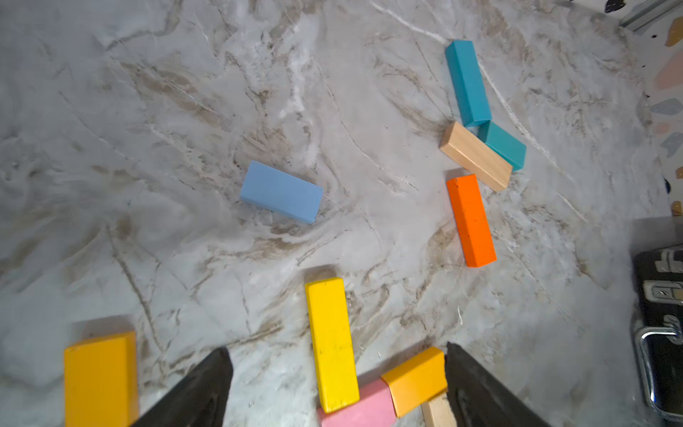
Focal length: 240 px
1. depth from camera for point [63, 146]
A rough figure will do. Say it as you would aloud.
Sixteen centimetres.
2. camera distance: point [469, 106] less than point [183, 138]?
No.
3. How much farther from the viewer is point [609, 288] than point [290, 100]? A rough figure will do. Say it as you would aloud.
Twelve centimetres.
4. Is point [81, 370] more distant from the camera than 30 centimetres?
No.
